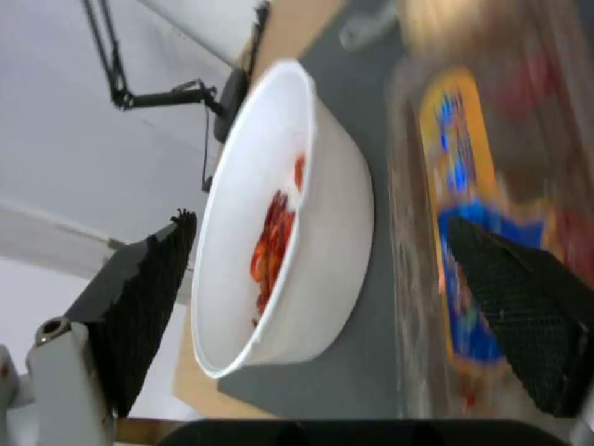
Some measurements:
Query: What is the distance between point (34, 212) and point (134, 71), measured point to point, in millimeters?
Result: 414 mm
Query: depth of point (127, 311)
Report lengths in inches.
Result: 3.1 in
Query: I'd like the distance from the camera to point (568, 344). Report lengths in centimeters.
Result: 6.9 cm
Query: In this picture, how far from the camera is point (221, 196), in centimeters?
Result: 38.0 cm
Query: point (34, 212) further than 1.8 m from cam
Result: nope
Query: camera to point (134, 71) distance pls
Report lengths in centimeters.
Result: 94.8 cm
